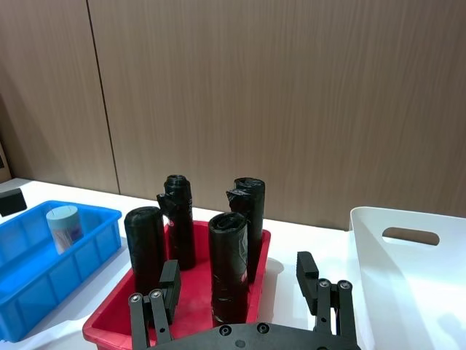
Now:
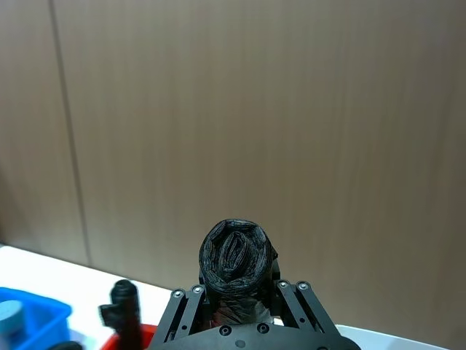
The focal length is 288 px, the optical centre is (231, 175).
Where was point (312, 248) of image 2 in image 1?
[334, 155]
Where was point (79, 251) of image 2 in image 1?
[108, 182]
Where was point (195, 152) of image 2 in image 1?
[225, 71]
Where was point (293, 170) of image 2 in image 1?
[319, 81]
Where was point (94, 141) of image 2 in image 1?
[123, 68]
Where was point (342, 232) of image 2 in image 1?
[363, 137]
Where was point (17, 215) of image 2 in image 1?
[45, 150]
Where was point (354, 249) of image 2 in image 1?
[373, 153]
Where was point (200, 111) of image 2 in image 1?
[231, 29]
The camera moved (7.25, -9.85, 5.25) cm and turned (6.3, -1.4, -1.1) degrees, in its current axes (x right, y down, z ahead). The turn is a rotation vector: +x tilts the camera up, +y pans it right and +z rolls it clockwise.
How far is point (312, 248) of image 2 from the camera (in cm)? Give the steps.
In image 1: (334, 155)
Lens distortion: small
Corrected for the turn = (334, 155) rotated by (-6.3, 1.4, 1.1) degrees = (342, 189)
Shift in y = 189 - 248 = -59 px
Pixels from centre = 189 - 175 = 14 px
Depth = (focal length * move down - pixels from centre * move ahead) / shift = (288 * (-9.85) - 14 * 5.25) / (-59) = (-2836.8 - 73.5) / (-59) = -2910.3 / (-59) = 49.3 cm
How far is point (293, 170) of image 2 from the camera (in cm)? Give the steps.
In image 1: (319, 81)
Lens distortion: small
Corrected for the turn = (319, 81) rotated by (-6.3, 1.4, 1.1) degrees = (326, 116)
Shift in y = 116 - 170 = -54 px
Pixels from centre = 116 - 175 = -59 px
Depth = (focal length * move down - pixels from centre * move ahead) / shift = (288 * (-9.85) - (-59) * 5.25) / (-54) = (-2836.8 - (-309.75)) / (-54) = -2527.05 / (-54) = 46.8 cm
